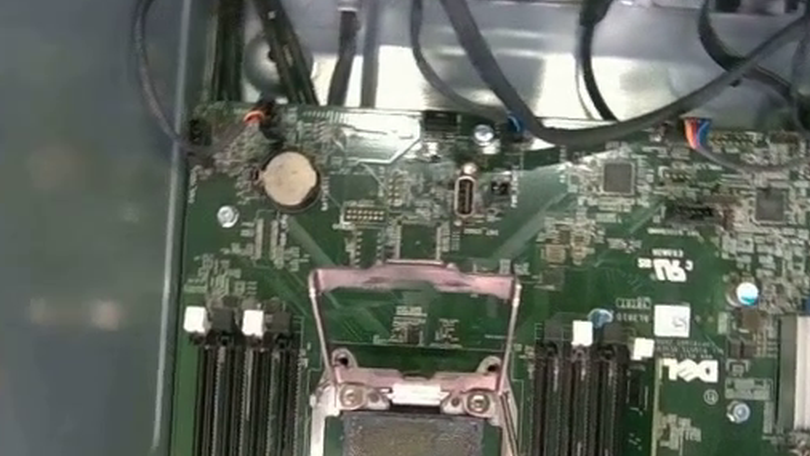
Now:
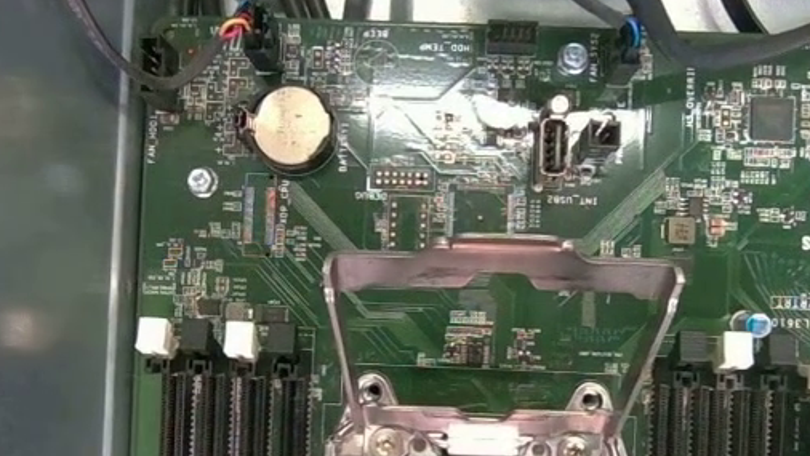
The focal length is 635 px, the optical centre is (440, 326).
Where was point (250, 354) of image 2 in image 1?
[259, 333]
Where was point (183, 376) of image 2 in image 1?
[212, 349]
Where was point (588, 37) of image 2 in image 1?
[493, 121]
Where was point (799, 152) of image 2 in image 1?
[636, 201]
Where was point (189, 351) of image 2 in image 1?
[218, 330]
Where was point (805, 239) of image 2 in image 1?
[641, 260]
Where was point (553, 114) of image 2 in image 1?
[464, 175]
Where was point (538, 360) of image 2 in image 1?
[457, 341]
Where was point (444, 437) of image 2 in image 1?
[390, 391]
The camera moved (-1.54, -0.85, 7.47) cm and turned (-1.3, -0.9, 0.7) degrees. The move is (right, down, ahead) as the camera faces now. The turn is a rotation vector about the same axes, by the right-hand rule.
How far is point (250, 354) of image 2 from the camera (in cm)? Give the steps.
Match in image 1: (259, 333)
Lens distortion: small
Without the rotation = (259, 333) rotated by (1.3, 0.9, -0.7) degrees = (270, 321)
Disparity in y = 321 − 354 = -33 px
Pixels from centre = 321 − 326 = -5 px
Depth = (focal length × move down − pixels from centre × move ahead) ÷ disparity = (635 × (-0.85) − (-5) × 7.47) ÷ (-33) = (-539.75 − (-37.35)) ÷ (-33) = -502.4 ÷ (-33) = 15.2 cm
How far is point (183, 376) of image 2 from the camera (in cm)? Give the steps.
Match in image 1: (212, 349)
Lens distortion: small
Without the rotation = (212, 349) rotated by (1.3, 0.9, -0.7) degrees = (224, 337)
Disparity in x = 224 − 183 = 41 px
Pixels from centre = 224 − 440 = -216 px
Depth = (focal length × move right − pixels from centre × move ahead) ÷ disparity = (635 × (-1.54) − (-216) × 7.47) ÷ 41 = (-977.9 − (-1613.52)) ÷ 41 = 635.62 ÷ 41 = 15.5 cm
